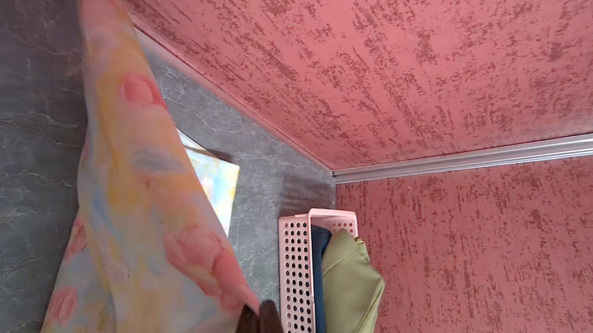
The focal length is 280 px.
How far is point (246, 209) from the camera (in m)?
0.527
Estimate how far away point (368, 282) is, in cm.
55.5
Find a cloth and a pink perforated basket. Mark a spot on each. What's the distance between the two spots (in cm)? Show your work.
Cloth: at (353, 284), depth ≈ 54.4 cm
Pink perforated basket: at (334, 219), depth ≈ 65.8 cm
Gap in the image plane ≈ 9.7 cm
Depth gap = 65.8 − 54.4 = 11.4 cm
Straight-line distance = √(gap in the image plane² + depth gap²) = √(9.7² + 11.4²) = 15.0 cm
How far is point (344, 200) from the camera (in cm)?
89.7
